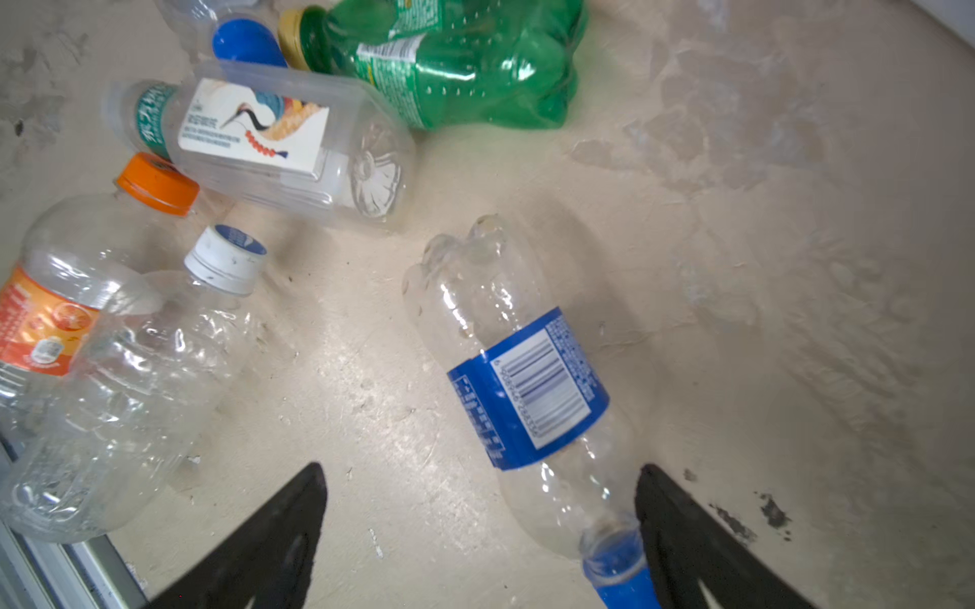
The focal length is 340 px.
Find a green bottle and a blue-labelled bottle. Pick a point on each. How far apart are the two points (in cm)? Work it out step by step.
Green bottle: at (458, 60), depth ≈ 14.8 cm
Blue-labelled bottle: at (489, 320), depth ≈ 13.4 cm
Offset in the image plane ≈ 10.5 cm
Depth offset = 14.8 - 13.4 = 1.4 cm
Total distance = sqrt(offset in the image plane^2 + depth offset^2) = sqrt(10.5^2 + 1.4^2) = 10.6 cm
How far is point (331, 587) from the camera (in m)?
0.195
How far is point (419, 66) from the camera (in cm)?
15.2
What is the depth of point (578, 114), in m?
0.183
